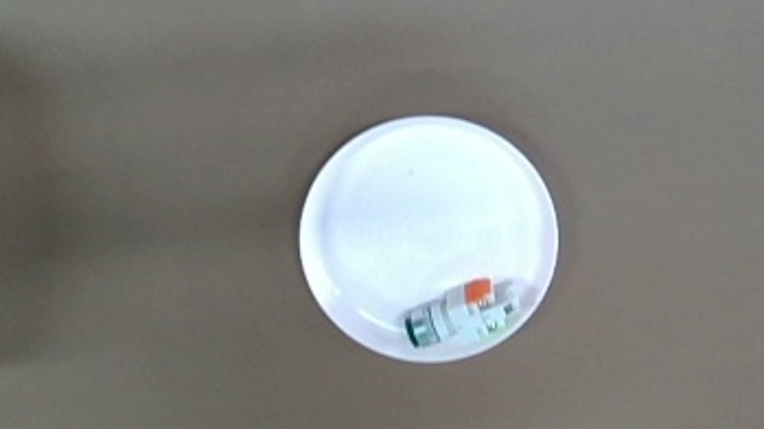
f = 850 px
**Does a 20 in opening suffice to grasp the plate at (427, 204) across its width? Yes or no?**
yes

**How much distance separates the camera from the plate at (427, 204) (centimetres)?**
I'd estimate 61.6 cm.

